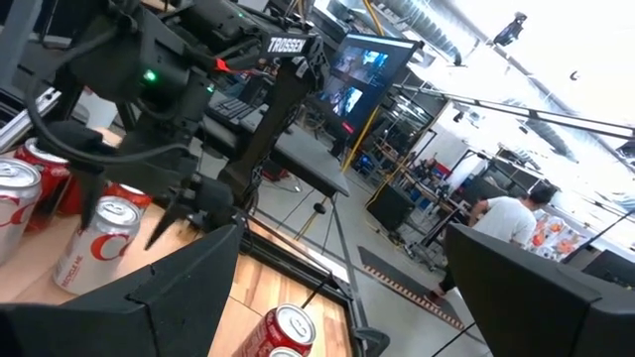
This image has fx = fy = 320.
Query: Stitching this image onto the left end of a panorama, would the cola can at column 21, row 188 sit nearer the stitch line than the far edge?
Result: no
Query: To centre the red-and-silver can at column 97, row 246, which direction would be counterproductive to pan, right or left?
Result: right
Query: Suppose the gripper grabbed at its current spot and missed the red-and-silver can at column 97, row 246; from the camera's view, was the red-and-silver can at column 97, row 246 to the left or right of the miss?
Result: left
